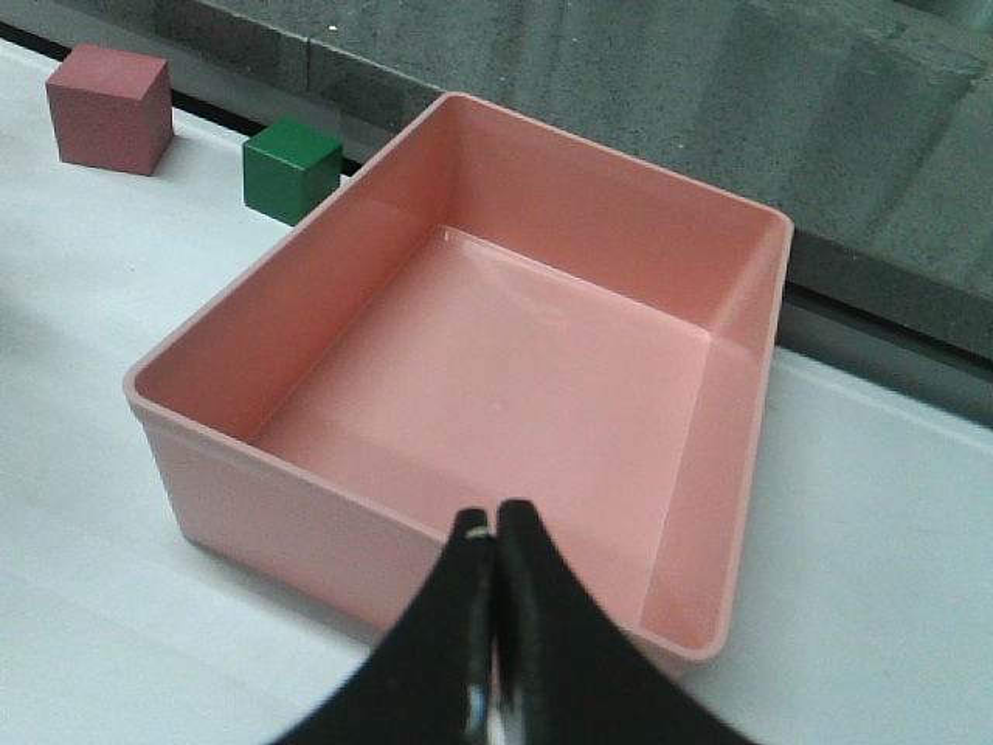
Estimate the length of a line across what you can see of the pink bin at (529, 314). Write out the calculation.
Real span ≈ 25.7 cm
Opposite edges: (185, 323), (761, 415)
Span in the image = sqrt((761 - 185)^2 + (415 - 323)^2) = 583 px
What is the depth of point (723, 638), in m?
0.264
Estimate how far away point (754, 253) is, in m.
0.499
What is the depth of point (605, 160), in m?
0.495
